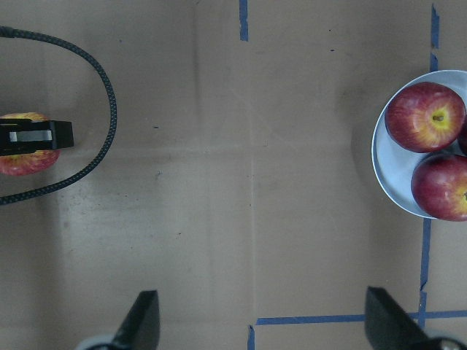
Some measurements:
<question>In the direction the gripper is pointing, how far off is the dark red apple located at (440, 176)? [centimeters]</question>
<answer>22.8</answer>
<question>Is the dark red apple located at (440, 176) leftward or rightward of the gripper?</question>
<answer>right</answer>
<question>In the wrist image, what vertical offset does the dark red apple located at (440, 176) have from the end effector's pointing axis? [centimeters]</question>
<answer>3.4 up</answer>
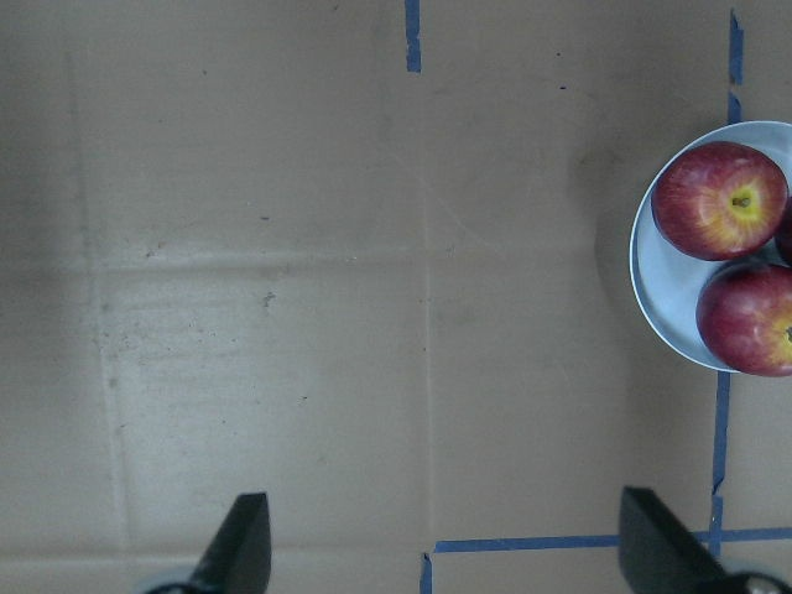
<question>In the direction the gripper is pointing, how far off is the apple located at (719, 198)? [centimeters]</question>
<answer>21.5</answer>
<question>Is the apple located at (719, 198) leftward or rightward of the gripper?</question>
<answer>right</answer>
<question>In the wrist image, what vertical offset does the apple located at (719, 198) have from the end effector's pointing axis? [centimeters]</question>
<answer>10.0 up</answer>
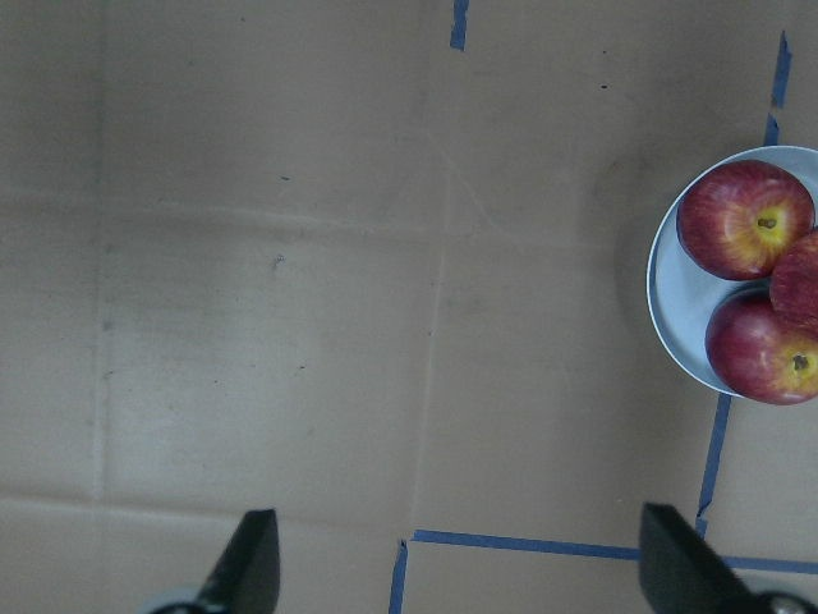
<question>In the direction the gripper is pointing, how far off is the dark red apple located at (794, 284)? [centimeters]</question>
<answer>20.7</answer>
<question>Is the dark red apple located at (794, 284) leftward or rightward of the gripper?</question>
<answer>right</answer>
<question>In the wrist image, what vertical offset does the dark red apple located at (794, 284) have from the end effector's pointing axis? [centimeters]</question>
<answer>5.2 up</answer>
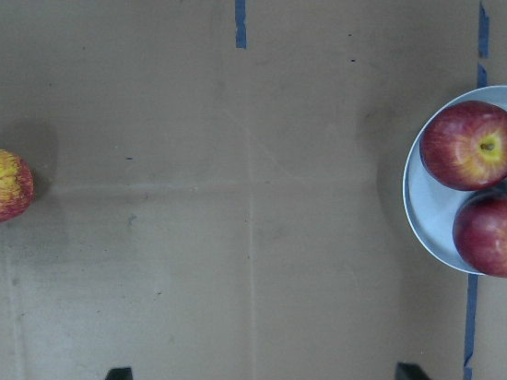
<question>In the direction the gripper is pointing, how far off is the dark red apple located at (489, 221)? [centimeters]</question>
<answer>22.7</answer>
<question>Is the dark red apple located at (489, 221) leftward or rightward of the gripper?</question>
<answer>right</answer>
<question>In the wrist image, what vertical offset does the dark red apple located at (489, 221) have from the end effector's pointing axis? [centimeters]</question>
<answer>3.6 up</answer>
